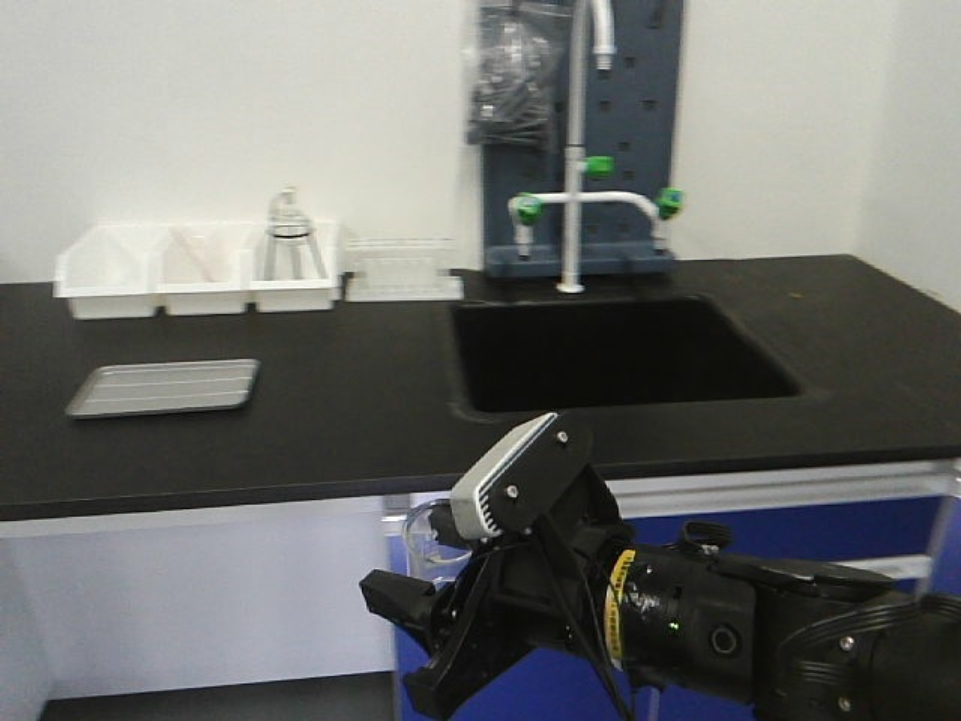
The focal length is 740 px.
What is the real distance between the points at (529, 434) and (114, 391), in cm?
95.5
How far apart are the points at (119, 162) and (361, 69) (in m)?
0.50
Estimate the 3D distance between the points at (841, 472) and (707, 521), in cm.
20.0
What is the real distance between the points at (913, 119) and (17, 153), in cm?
167.9
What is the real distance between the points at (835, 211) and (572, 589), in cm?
157.2
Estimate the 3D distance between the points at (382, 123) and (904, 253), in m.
1.05
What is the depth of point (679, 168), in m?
1.56
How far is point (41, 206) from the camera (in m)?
1.43
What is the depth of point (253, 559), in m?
1.40
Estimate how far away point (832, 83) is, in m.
1.52
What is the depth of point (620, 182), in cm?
152.2
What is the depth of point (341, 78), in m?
1.41
